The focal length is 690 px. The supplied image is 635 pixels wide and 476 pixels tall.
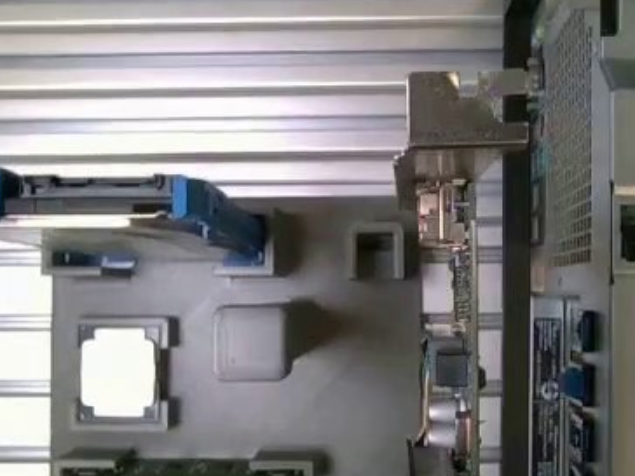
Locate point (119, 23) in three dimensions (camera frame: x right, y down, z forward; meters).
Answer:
(-0.118, -0.129, 0.436)

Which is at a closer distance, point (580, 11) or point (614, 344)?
point (614, 344)

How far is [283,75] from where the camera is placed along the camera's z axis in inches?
16.49

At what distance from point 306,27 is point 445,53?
0.280 ft

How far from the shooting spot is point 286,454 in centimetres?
38.8

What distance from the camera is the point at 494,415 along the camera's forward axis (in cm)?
38.6

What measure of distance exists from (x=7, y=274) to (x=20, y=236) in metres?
0.150

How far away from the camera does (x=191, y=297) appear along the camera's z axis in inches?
16.08

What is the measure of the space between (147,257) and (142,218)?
0.454 feet

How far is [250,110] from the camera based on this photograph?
16.52 inches

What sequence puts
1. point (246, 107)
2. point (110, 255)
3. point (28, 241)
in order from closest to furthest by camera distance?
point (28, 241) → point (110, 255) → point (246, 107)

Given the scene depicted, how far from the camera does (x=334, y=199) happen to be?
0.404 meters

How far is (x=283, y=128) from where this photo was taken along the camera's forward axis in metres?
0.419

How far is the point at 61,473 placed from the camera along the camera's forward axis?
15.41 inches

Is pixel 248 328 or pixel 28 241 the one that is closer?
pixel 248 328

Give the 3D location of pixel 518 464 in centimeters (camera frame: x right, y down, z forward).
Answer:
(11.2, 12.7, 36.8)

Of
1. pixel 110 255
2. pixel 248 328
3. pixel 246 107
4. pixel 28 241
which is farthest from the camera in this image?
pixel 246 107

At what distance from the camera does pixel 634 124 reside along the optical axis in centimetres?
22.6

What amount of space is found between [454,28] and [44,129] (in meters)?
0.254

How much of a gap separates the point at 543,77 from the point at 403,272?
0.125 m

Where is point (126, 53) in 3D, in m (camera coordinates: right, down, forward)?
(-0.114, -0.111, 0.433)

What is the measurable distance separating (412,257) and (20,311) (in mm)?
236

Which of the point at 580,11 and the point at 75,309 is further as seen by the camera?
the point at 75,309
